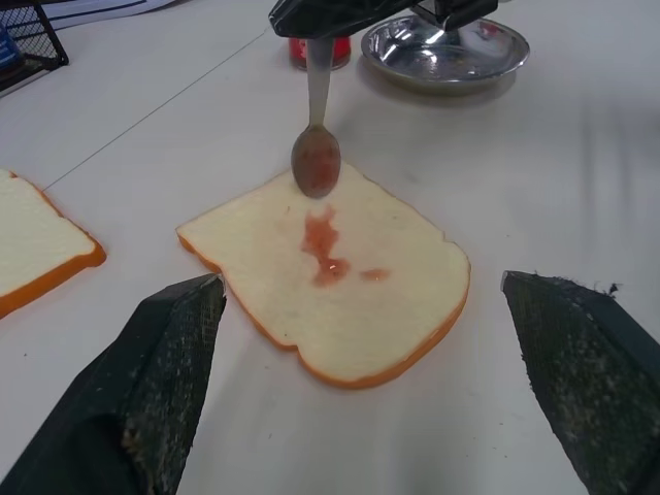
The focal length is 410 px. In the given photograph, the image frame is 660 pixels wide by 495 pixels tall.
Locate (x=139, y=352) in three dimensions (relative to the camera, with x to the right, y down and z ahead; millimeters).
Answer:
(-30, 16, 64)

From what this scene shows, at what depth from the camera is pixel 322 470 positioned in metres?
0.151

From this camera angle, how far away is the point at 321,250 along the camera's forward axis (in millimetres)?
213

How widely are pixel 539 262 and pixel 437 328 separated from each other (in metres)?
0.077

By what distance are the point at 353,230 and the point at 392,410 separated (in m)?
0.095

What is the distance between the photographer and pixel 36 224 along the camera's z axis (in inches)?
9.24

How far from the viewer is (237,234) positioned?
0.735 feet

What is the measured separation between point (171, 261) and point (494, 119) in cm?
25.0

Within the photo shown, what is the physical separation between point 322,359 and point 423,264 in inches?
2.75

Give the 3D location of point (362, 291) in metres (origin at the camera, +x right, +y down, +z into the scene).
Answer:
(0.016, 0.019, 0.193)

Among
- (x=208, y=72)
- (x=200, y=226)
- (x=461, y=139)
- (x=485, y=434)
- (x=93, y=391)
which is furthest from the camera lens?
(x=208, y=72)

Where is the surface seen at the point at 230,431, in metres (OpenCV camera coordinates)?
(-0.039, 0.072, 0.162)

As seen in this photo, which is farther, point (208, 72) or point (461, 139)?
point (208, 72)

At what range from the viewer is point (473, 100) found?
32.6cm

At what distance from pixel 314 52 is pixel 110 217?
161mm

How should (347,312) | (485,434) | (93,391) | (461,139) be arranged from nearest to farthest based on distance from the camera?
(93,391) < (485,434) < (347,312) < (461,139)

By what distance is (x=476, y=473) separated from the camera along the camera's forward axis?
0.148 metres

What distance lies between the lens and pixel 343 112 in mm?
322

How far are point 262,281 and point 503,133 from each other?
0.209m

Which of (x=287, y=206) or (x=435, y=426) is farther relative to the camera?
(x=287, y=206)

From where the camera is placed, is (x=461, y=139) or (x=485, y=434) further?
(x=461, y=139)

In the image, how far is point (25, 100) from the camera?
36.5cm

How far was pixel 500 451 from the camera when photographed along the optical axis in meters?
0.153
